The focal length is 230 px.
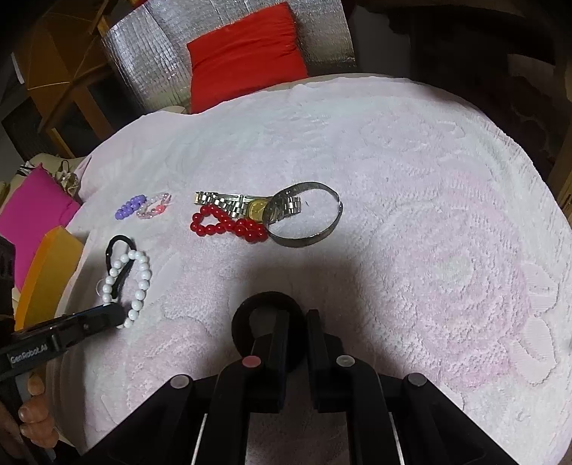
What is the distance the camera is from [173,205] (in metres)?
0.232

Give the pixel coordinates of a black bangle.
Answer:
[267, 325]

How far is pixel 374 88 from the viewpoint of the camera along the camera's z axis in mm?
309

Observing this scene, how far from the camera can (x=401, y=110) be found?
24.3cm

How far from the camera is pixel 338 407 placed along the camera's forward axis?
0.059 meters

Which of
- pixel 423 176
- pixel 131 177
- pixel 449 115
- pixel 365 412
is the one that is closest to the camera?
pixel 365 412

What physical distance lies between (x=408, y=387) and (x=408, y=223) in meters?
0.113

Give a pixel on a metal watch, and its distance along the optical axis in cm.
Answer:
(222, 200), 20.7 cm

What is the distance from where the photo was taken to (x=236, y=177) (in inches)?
9.04

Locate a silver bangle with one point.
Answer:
(309,238)

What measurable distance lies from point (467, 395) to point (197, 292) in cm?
18.3

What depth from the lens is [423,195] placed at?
0.152 meters

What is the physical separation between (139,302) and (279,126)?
254mm

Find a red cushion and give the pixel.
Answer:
(244, 50)

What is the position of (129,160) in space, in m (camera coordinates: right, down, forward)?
(-0.413, -0.202, 0.495)

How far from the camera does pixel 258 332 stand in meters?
0.119

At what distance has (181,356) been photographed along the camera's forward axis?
12.5cm

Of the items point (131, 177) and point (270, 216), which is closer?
point (270, 216)

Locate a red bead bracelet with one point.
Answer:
[229,225]

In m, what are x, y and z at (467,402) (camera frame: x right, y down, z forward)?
(0.092, 0.083, 0.066)

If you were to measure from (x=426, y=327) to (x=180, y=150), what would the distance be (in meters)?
0.408

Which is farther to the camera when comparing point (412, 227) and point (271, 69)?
point (271, 69)
